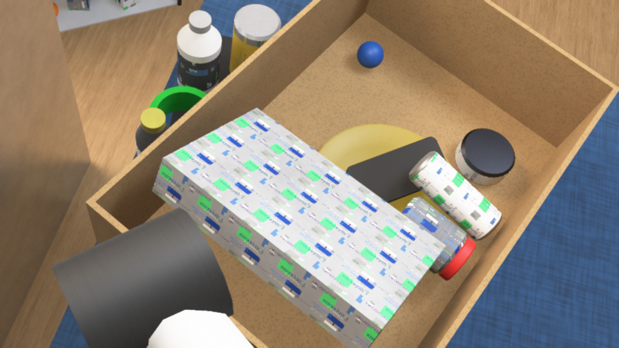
What's the range from the camera to the can at (455, 196) (millimetres)?
~940 millimetres
The bottle at (199, 53) to the ball at (370, 54), how far (millimetres)?
~280 millimetres
What's the camera's distance to the spot at pixel (105, 57) (millimetres)?
~2148 millimetres
Estimate the camera's range to the box at (300, 224). (in millimetres)
~770 millimetres
Can you tell me which is farther away, the spot at pixel (415, 195) or the spot at pixel (167, 57)?
the spot at pixel (167, 57)
If you stretched a string from the box at (300, 224) straight to the can at (455, 196), how long would it be (millimetres)?
~270 millimetres
how far away is the ball at (370, 54) from the camera in this shot
(in millimetres)
~1082 millimetres
Report the depth value at the bottle at (199, 53). (in millimetres)
~953 millimetres
